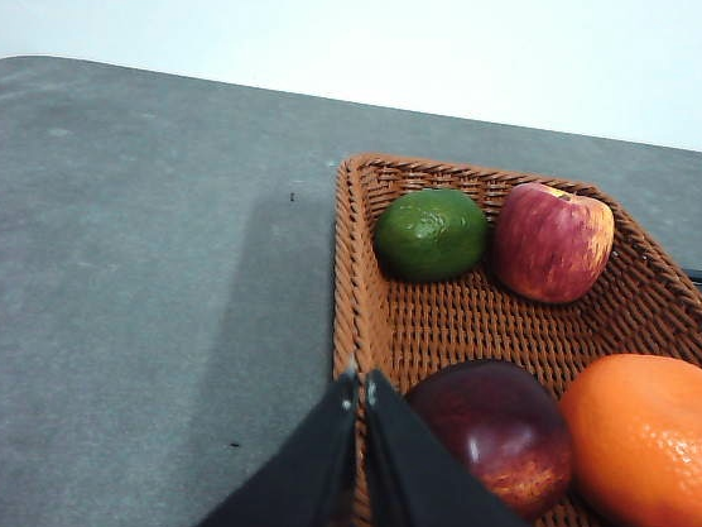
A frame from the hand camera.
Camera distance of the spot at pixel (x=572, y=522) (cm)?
approx. 23.5cm
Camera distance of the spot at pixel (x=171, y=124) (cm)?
approx. 56.7cm
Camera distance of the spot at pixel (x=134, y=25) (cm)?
approx. 66.4cm
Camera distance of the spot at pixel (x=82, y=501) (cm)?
approx. 22.8cm
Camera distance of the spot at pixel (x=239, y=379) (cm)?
approx. 29.3cm
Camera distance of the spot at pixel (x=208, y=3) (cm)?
approx. 65.0cm
